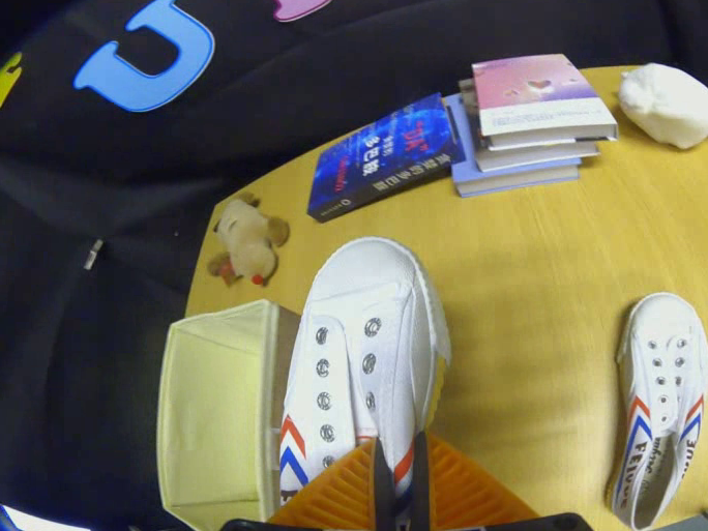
For the spot at 633,425 and the dark blue book at 383,156, which is farther from the camera?
dark blue book at 383,156

Need depth of the small tan plush dog at 247,239 from the camera. Answer in cm. Round it.
58

Depth-wise, how much farther is the spot at 580,136 than the spot at 367,458? Answer in cm. Round it.
19

quick q: the round yellow wooden table at 560,273 under 17 cm from the cam?
Nope.

How far away from the viewer does the spot at 294,327 sit? Answer in cm. Round it.
28

